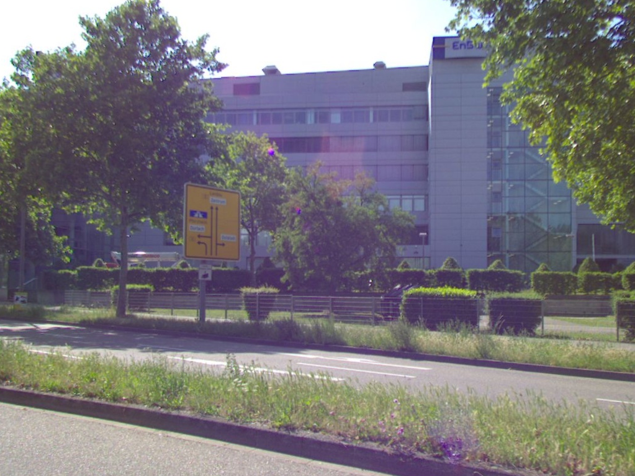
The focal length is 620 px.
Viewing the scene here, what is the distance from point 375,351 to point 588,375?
5099 mm

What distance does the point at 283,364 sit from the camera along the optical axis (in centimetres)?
1287

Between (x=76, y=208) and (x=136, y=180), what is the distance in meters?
5.00

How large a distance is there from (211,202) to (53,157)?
6637 millimetres

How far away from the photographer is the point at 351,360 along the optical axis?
46.3 feet

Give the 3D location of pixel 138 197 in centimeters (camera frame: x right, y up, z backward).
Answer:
(-710, 154, -2473)

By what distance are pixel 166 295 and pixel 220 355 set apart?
34674mm

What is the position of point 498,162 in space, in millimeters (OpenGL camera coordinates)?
(20509, 8228, -70236)

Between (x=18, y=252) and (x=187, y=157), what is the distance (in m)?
16.4

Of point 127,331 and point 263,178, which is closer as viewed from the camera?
point 127,331

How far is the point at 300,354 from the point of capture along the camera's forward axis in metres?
15.6

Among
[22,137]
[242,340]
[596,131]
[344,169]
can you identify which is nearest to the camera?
[596,131]

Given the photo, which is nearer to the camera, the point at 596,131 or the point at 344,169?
the point at 596,131

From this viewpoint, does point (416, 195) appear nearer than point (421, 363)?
No

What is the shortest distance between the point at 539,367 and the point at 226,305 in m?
35.2

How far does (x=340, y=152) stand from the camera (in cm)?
7864

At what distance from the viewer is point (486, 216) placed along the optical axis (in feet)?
230

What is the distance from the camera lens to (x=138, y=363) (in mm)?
12320

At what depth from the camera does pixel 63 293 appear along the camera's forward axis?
4977 centimetres

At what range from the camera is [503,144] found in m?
74.4

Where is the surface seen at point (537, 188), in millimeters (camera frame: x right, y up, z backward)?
(26155, 5642, -73898)

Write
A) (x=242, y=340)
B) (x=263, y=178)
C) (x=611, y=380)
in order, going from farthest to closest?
(x=263, y=178), (x=242, y=340), (x=611, y=380)

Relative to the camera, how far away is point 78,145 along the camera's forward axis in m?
24.2
